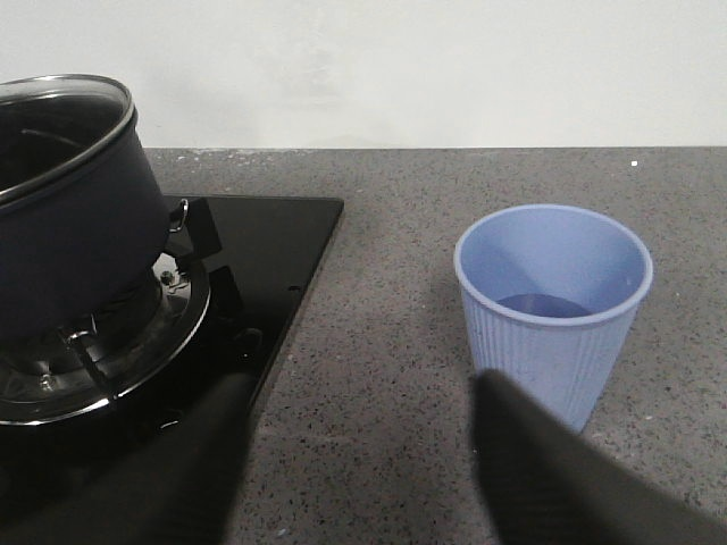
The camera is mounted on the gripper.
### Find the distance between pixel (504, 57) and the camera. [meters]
0.487 meters

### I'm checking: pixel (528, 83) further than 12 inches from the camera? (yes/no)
Yes

